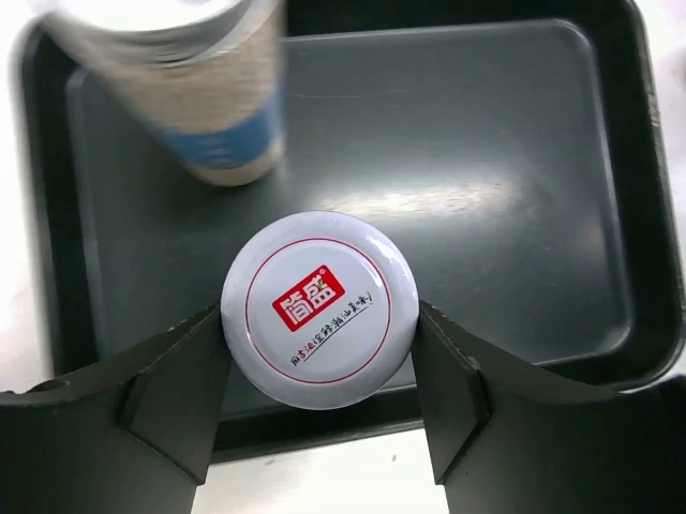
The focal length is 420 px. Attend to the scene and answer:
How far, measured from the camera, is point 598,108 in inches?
10.23

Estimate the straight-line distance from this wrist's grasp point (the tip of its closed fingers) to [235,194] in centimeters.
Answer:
11.4

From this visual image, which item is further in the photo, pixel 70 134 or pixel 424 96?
pixel 424 96

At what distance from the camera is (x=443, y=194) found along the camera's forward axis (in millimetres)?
248

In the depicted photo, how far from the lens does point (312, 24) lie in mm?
233

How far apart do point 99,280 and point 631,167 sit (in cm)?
31.6

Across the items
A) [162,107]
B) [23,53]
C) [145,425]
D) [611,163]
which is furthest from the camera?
[611,163]

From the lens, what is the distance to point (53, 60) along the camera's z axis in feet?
0.70

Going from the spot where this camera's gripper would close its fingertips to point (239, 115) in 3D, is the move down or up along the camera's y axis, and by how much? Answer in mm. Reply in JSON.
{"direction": "up", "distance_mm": 65}

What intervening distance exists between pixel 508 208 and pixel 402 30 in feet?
0.40

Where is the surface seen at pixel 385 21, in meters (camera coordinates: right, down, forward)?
(0.029, -0.139, 0.239)

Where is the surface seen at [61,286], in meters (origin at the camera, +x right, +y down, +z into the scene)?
(-0.136, 0.012, 0.206)

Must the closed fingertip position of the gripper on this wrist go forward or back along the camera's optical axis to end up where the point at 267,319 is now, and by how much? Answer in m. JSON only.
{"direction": "back", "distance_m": 0.026}

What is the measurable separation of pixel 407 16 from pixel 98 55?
0.19m

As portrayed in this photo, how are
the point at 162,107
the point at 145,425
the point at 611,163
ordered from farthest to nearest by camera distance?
the point at 611,163 → the point at 162,107 → the point at 145,425

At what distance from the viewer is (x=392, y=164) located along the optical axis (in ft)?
0.80

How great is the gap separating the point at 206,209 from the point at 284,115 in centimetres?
7.0

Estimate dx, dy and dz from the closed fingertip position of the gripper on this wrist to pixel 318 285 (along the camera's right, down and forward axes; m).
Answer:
(0.000, -0.010, -0.026)

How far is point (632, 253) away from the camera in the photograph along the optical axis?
255 mm

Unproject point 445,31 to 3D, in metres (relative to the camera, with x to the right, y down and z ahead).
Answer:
(0.067, -0.140, 0.250)

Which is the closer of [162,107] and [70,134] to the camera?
[162,107]

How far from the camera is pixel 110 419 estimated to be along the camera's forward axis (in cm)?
7.0

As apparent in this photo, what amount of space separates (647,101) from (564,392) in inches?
9.96

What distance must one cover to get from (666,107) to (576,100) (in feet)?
0.20

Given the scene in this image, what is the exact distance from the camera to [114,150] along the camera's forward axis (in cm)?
22.8

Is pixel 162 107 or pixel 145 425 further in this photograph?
pixel 162 107

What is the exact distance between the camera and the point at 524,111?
255 millimetres
